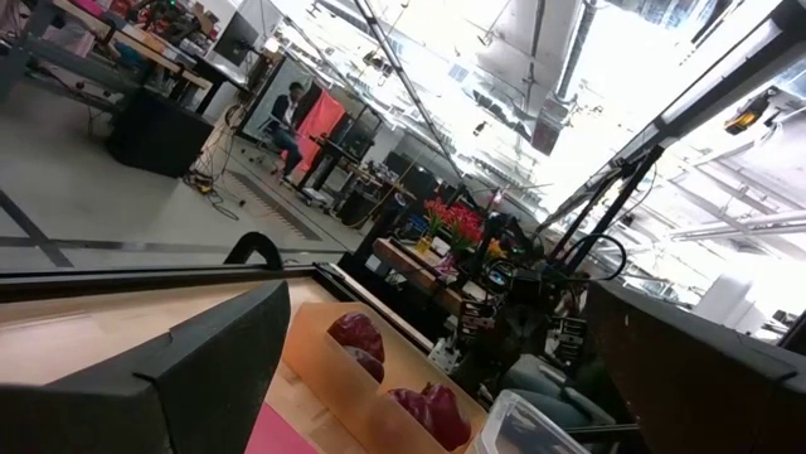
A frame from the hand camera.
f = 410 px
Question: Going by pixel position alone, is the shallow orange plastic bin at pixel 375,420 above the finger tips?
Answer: No

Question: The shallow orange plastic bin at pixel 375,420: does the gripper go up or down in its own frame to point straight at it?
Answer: down

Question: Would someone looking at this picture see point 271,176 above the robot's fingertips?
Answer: Yes

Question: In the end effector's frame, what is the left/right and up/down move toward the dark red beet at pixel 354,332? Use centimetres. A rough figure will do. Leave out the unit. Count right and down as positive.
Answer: (-7, 24)

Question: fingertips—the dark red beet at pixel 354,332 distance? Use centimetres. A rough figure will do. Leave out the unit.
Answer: 42

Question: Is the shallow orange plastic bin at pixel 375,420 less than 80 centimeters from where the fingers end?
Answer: Yes

